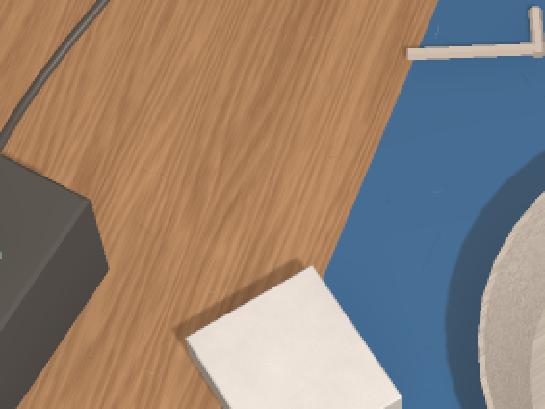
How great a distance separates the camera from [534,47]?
3.908 ft

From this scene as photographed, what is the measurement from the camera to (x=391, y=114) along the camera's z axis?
1.184 meters

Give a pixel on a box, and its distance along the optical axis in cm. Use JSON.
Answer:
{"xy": [293, 375], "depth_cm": 109.7}

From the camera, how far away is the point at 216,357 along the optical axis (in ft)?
3.619

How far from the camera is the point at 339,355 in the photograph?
1.100m

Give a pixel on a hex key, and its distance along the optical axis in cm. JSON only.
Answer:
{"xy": [490, 49], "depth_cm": 119.2}
